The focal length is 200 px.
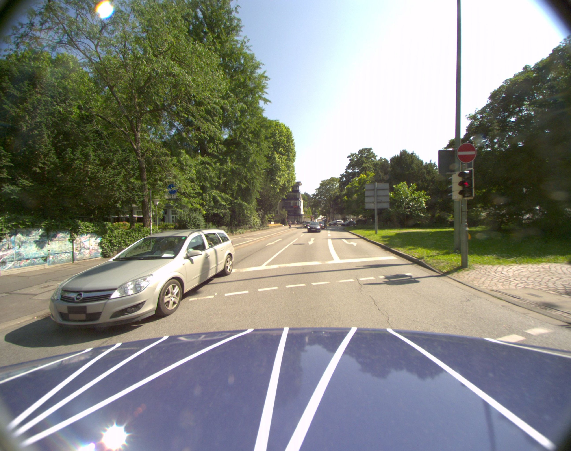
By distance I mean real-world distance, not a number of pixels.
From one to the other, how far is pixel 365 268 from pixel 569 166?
10248 mm

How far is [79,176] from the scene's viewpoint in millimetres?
7028

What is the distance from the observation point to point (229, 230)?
22.0 meters

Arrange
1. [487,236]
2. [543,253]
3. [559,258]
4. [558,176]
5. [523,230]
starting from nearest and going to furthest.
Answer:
[559,258] < [543,253] < [558,176] < [487,236] < [523,230]

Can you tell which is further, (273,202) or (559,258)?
(273,202)

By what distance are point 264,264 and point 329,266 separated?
2604mm

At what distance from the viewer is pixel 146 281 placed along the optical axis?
131 inches

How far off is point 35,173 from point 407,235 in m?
22.2

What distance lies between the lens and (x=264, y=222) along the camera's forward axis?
37.7m

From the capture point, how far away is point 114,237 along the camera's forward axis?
9639 mm

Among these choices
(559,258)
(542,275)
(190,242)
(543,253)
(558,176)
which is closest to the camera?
(190,242)

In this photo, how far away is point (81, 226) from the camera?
8.37 meters

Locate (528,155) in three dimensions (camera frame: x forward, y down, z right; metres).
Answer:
(11.20, -4.01, 13.49)

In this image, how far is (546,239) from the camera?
10.9 metres

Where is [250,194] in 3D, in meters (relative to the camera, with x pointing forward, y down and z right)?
(23.99, -3.95, -4.29)

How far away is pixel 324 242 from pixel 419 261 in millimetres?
8107

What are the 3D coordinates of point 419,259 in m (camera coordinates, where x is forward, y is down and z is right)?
(8.35, 1.31, 5.51)

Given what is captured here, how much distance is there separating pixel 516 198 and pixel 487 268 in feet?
28.1

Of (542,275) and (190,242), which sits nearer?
(190,242)

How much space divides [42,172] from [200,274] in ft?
30.1

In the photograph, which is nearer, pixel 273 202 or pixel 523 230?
pixel 523 230

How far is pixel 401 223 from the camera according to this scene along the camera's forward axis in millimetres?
36182

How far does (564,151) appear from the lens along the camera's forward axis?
413 inches
